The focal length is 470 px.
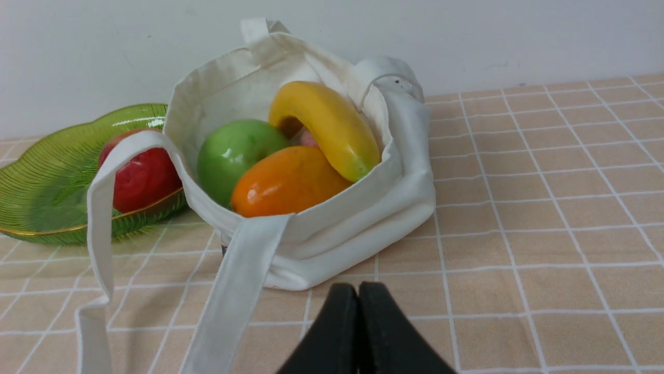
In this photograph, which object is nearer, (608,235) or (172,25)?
(608,235)

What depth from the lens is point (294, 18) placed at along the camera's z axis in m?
0.497

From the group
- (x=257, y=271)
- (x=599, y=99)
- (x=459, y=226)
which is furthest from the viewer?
(x=599, y=99)

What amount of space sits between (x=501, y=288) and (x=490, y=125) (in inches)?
8.50

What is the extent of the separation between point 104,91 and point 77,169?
132mm

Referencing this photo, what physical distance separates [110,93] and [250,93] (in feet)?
0.918

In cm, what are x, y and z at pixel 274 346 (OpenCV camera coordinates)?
(-3.4, 9.4, 28.7)

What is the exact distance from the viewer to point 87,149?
0.516 m

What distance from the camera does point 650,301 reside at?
0.287 metres

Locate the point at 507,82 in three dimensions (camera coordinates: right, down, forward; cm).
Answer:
(19.9, -12.3, 53.1)

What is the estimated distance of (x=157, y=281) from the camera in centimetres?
34.4

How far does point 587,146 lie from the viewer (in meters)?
0.425

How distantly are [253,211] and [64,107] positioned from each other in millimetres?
435

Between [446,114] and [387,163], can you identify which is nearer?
[387,163]

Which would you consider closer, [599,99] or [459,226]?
[459,226]

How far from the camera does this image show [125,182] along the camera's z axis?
14.94 inches

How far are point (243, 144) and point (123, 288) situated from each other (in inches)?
5.35

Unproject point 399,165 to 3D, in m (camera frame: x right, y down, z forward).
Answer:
(0.043, -0.016, 0.293)

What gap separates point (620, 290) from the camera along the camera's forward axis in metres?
0.296

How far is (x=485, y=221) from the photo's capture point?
358mm

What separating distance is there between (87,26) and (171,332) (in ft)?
1.269

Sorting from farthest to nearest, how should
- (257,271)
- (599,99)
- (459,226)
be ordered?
(599,99)
(459,226)
(257,271)

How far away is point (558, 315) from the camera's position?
100 millimetres
